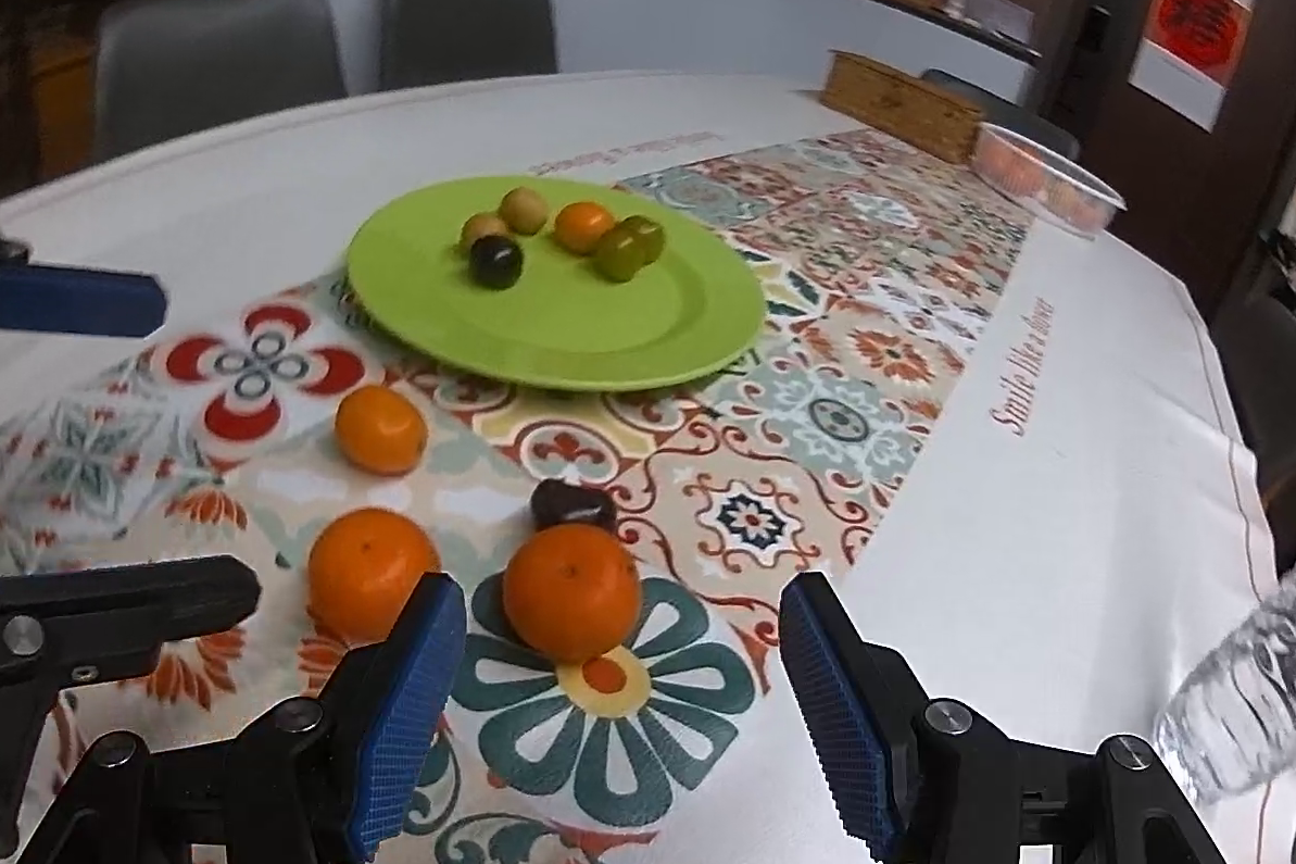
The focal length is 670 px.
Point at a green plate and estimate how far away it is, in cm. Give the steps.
Position in the image: (567, 329)
Edges: (349, 248), (763, 319)
Span in pixels = sqrt((763 - 349)^2 + (319 - 248)^2) = 420 px
Real span: about 21.2 cm
Distance from the camera = focal length * real span / span in pixels = 670 * 21.2 / 420 = 33.8 cm
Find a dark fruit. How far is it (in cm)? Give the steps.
Position in the image: (555, 501)
Edges: (530, 503), (616, 508)
Span in pixels = sqrt((616 - 530)^2 + (508 - 503)^2) = 86 px
Real span: about 2.8 cm
Distance from the camera = focal length * real span / span in pixels = 670 * 2.8 / 86 = 21.8 cm
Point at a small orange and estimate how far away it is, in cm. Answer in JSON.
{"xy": [368, 560], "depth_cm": 16.9}
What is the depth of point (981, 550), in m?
0.26
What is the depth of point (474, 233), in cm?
34.2
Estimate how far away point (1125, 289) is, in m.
0.66
